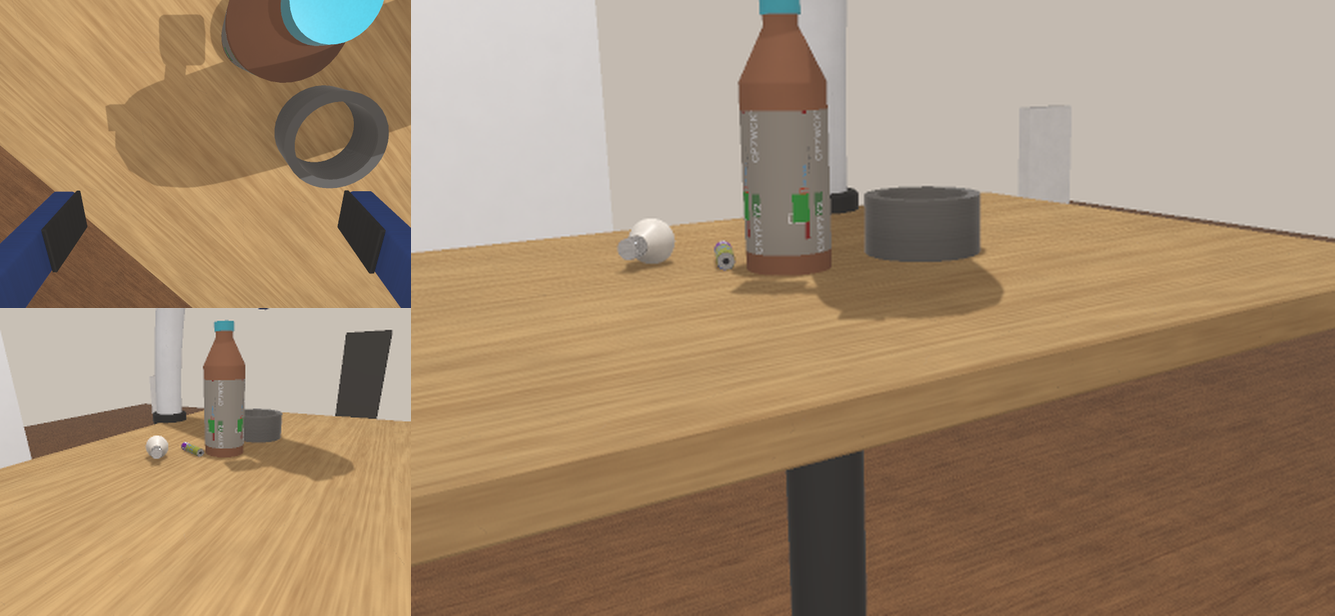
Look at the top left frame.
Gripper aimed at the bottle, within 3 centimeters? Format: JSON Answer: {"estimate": false}
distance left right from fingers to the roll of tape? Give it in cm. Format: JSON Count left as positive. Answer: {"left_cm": -15.2}
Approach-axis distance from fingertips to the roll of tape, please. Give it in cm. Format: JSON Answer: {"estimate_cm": 19.5}
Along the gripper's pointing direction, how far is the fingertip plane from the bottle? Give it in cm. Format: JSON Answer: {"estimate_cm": 2.2}
